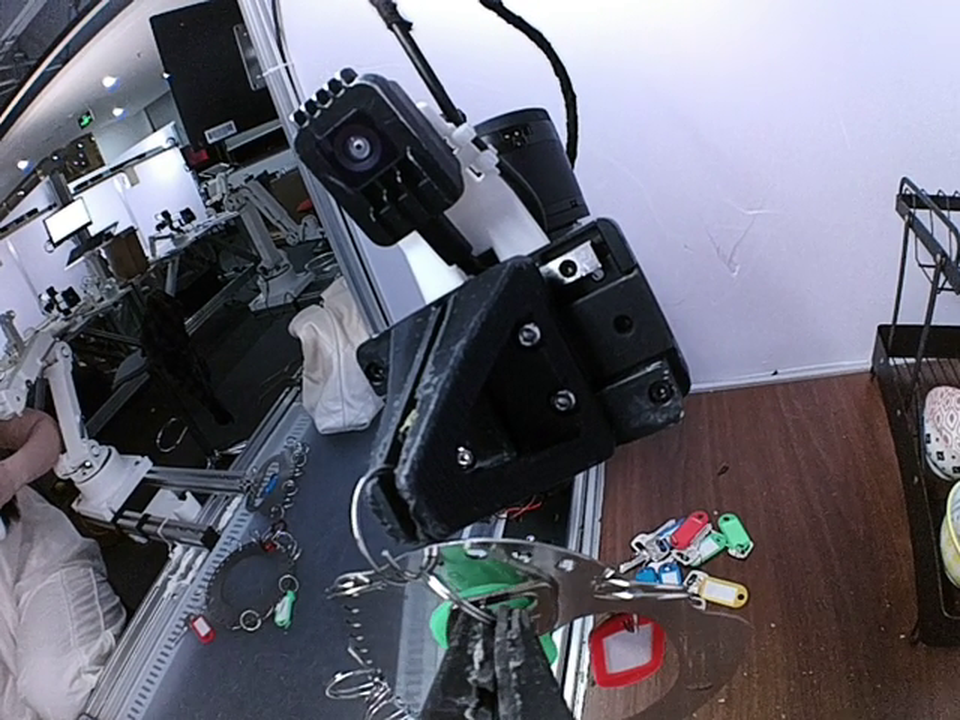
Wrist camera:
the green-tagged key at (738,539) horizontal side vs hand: Right
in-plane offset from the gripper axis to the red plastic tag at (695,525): Right by 21 centimeters and down by 25 centimeters
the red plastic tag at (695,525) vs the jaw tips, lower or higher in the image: Higher
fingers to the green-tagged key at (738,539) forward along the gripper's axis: 27 centimeters
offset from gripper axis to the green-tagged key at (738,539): Right by 25 centimeters and down by 25 centimeters
